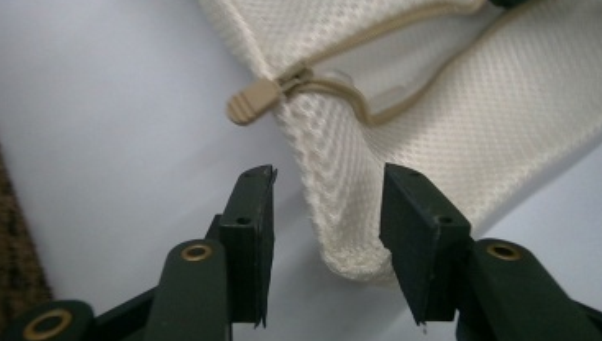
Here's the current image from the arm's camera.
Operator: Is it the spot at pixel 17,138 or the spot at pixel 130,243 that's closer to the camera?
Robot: spot at pixel 130,243
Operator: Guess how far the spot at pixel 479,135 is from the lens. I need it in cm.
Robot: 15.5
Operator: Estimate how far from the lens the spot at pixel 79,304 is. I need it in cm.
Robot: 5.9
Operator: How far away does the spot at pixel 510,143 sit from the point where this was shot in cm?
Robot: 15.1
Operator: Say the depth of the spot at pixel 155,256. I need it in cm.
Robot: 13.8
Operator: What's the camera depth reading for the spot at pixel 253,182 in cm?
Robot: 9.4
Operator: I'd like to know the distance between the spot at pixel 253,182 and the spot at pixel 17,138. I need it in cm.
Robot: 15.4
